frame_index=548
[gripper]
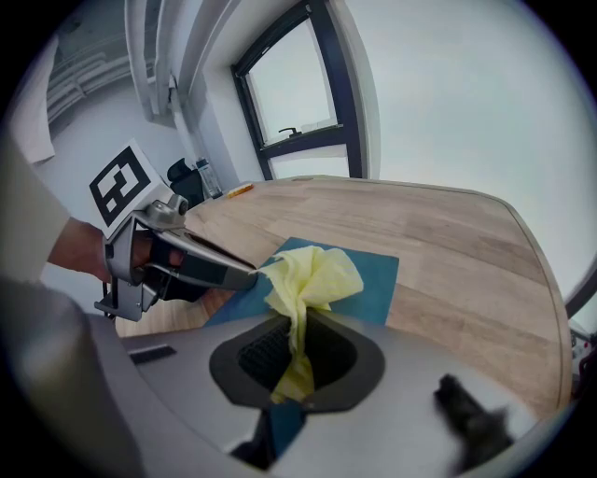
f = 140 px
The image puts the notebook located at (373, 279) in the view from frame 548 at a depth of 116 millimetres.
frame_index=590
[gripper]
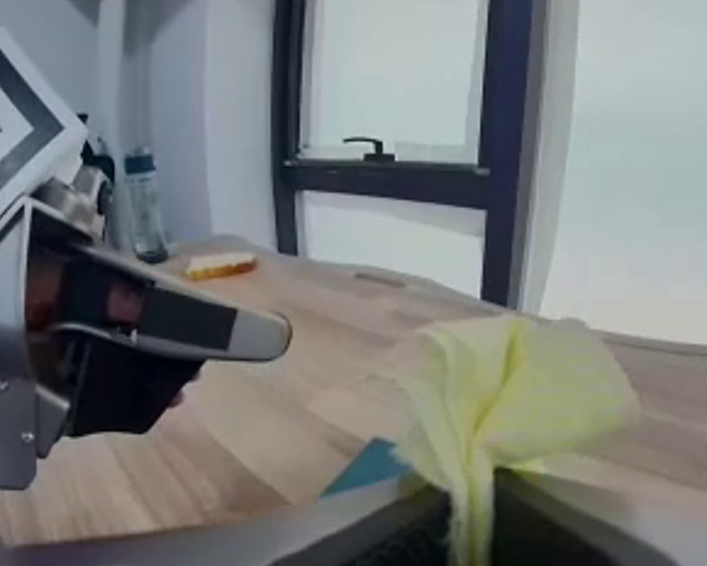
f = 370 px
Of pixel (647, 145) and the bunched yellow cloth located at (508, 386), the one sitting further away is pixel (647, 145).
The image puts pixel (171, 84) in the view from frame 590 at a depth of 1406 millimetres.
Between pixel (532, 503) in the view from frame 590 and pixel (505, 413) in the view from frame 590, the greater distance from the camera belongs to pixel (505, 413) in the view from frame 590.
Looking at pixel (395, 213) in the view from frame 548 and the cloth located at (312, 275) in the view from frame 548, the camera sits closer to the cloth located at (312, 275) in the view from frame 548.
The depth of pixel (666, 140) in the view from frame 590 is 552 millimetres.
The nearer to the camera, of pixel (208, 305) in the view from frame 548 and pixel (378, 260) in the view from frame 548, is pixel (378, 260) in the view from frame 548.
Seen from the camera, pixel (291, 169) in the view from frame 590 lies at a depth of 1393 millimetres.
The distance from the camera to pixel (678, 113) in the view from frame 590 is 518 millimetres.
